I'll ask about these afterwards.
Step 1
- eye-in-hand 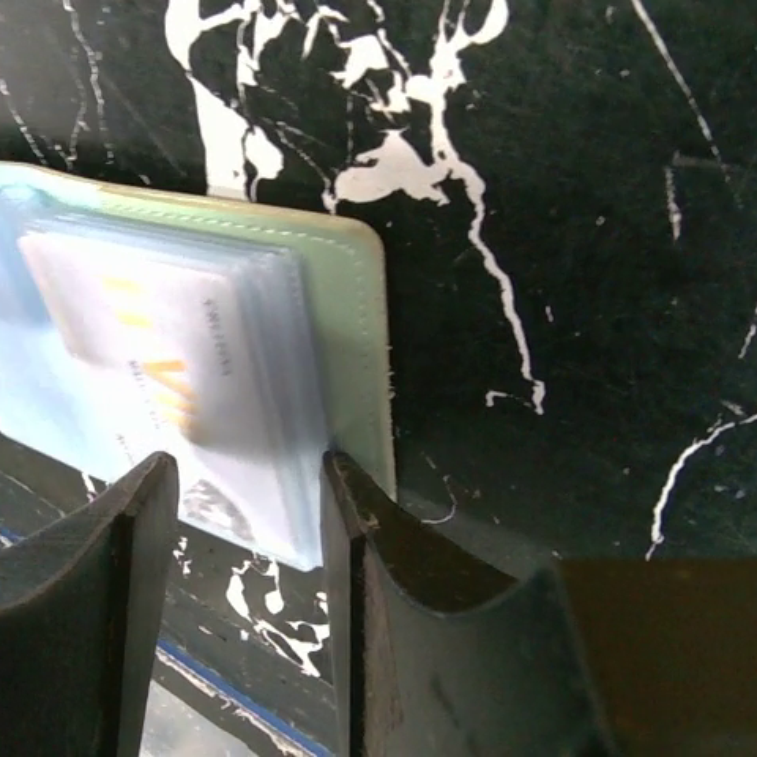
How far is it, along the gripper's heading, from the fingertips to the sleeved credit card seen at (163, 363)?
~1.6 cm

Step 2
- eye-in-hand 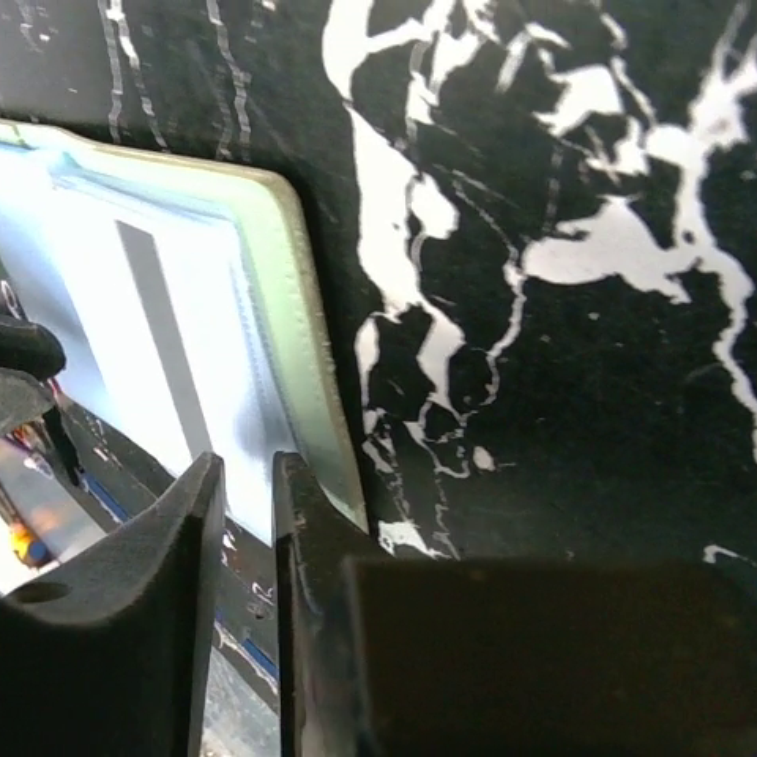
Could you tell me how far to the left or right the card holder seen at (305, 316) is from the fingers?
right: 1.2 cm

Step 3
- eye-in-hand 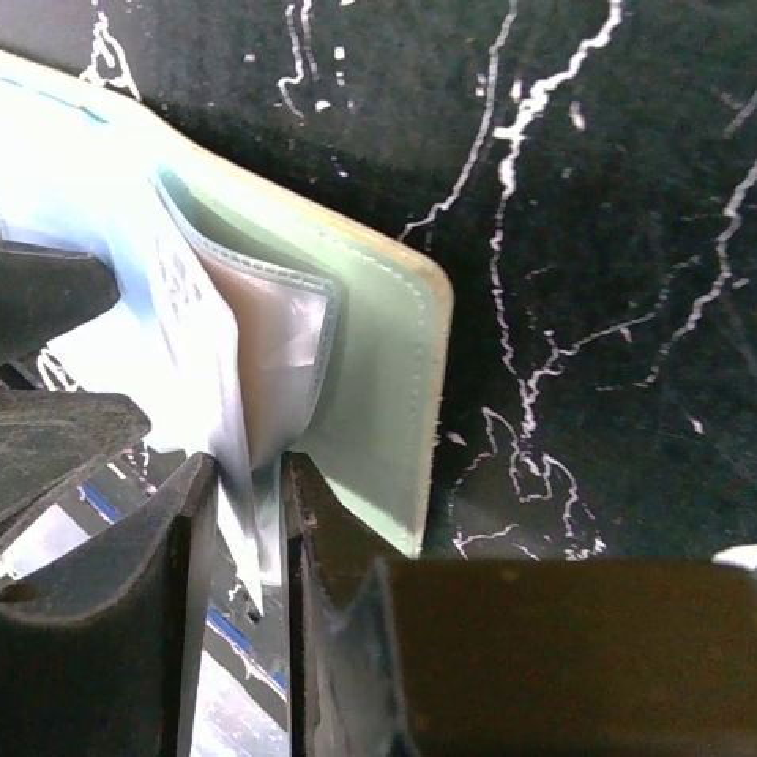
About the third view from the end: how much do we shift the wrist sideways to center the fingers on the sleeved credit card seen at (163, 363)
left: 1.7 cm

